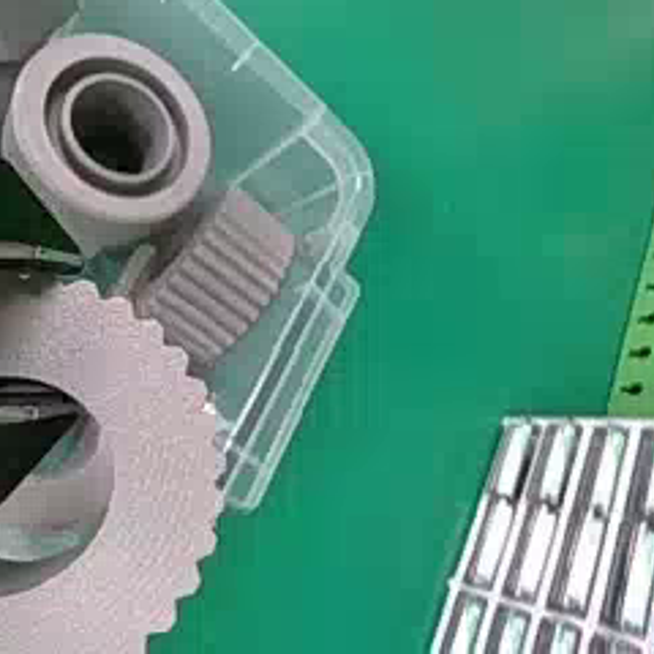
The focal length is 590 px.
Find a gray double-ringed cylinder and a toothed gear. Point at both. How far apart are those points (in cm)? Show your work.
Gray double-ringed cylinder: pixel (107, 143), depth ≈ 34.1 cm
Toothed gear: pixel (205, 298), depth ≈ 32.3 cm
Difference in the image plane ≈ 11.0 cm
Depth difference = 34.1 − 32.3 = 1.8 cm
Total distance = √(difference in the image plane² + depth difference²) = √(11.0² + 1.8²) = 11.1 cm
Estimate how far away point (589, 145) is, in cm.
73.2
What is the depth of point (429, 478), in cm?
52.6
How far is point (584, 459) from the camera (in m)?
0.487
